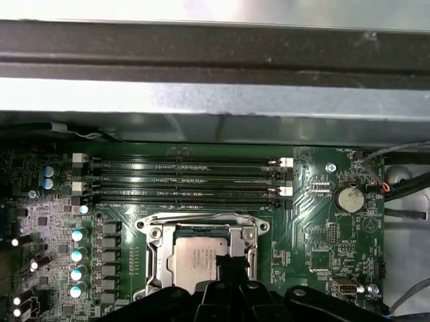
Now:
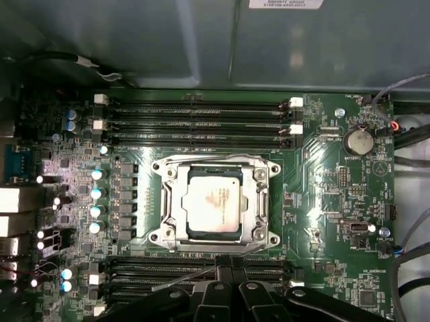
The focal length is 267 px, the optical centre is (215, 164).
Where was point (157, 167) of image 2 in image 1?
[141, 225]
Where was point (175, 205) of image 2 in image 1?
[161, 266]
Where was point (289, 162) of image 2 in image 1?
[279, 218]
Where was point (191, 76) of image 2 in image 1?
[176, 132]
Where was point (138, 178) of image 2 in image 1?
[122, 236]
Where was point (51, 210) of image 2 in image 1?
[28, 271]
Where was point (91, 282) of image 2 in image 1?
out of view
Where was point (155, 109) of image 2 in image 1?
[138, 165]
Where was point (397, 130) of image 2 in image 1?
[388, 191]
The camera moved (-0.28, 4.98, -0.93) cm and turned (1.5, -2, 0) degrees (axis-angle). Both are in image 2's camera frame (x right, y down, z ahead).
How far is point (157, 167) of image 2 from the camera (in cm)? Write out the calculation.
Match in image 1: (141, 225)
Lens distortion: small
Without the rotation = (141, 225) rotated by (-1.5, 2, 0) degrees = (151, 232)
Parallax in y = 232 - 167 = 65 px
Pixels from centre = 232 - 164 = 68 px
Depth = (focal length × move down - pixels from centre × move ahead) / parallax = (267 × 4.98 - 68 × (-0.93)) / 65 = (1329.66 - (-63.24)) / 65 = 1392.9 / 65 = 21.4 cm
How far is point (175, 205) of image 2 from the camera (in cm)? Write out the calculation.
Match in image 1: (161, 266)
Lens distortion: small
Without the rotation = (161, 266) rotated by (-1.5, 2, 0) degrees = (170, 273)
Parallax in y = 273 - 205 = 68 px
Pixels from centre = 273 - 164 = 109 px
Depth = (focal length × move down - pixels from centre × move ahead) / parallax = (267 × 4.98 - 109 × (-0.93)) / 68 = (1329.66 - (-101.37)) / 68 = 1431.03 / 68 = 21.0 cm
